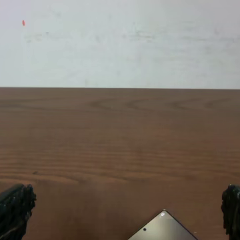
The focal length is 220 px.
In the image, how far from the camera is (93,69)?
58.7 centimetres

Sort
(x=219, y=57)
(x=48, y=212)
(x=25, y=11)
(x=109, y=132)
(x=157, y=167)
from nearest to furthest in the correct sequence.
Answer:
(x=48, y=212), (x=157, y=167), (x=109, y=132), (x=25, y=11), (x=219, y=57)

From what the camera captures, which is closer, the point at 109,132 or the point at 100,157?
the point at 100,157

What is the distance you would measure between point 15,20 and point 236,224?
595 mm

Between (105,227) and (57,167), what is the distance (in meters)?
0.129

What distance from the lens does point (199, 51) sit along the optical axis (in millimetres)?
575

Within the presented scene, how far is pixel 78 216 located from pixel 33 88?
1.427ft

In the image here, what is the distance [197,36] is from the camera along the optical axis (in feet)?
1.816

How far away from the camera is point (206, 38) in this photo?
1.828 ft

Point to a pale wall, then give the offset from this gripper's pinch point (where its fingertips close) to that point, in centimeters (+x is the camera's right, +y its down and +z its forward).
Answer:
(127, 40), offset (1.7, -23.7, 45.6)

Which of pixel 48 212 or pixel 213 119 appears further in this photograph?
pixel 213 119

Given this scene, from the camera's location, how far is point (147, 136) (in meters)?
0.421

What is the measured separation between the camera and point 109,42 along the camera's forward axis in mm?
552

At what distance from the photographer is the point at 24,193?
92 mm

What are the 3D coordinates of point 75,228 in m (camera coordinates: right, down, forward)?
(-0.053, 0.129, 0.258)

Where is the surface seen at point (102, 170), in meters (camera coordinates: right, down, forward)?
(-0.027, 0.079, 0.341)

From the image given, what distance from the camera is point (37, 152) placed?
1.227 feet

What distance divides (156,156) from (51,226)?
193 mm
